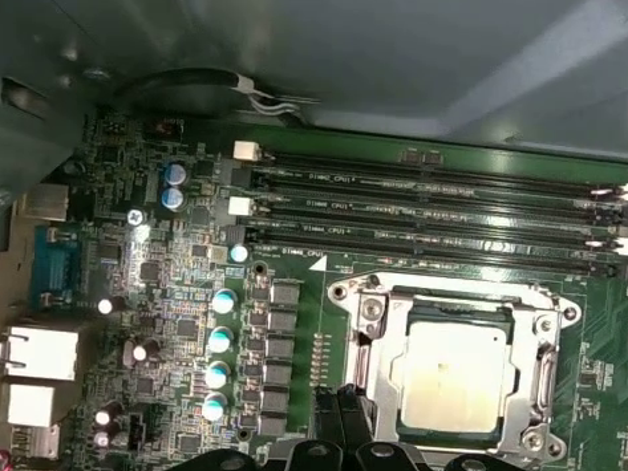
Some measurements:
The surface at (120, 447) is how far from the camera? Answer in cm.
19.9 centimeters
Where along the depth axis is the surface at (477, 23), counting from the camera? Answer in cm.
10.7 centimeters
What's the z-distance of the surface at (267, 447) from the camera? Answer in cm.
21.2 centimeters
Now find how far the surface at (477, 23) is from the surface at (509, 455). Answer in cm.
17.4 centimeters
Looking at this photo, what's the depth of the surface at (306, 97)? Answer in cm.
18.5 centimeters
